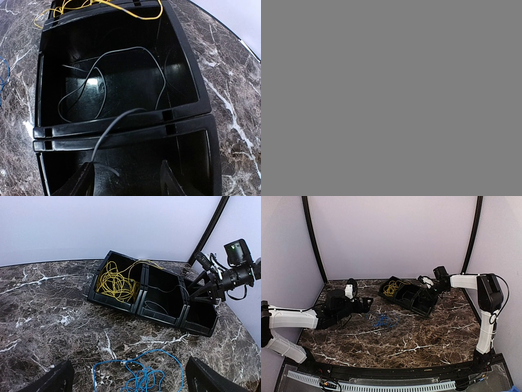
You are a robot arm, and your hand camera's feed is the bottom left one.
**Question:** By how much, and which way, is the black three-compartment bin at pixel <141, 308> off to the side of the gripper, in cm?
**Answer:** right by 3.0

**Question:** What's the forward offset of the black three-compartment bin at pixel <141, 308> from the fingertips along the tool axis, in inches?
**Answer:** 8.9

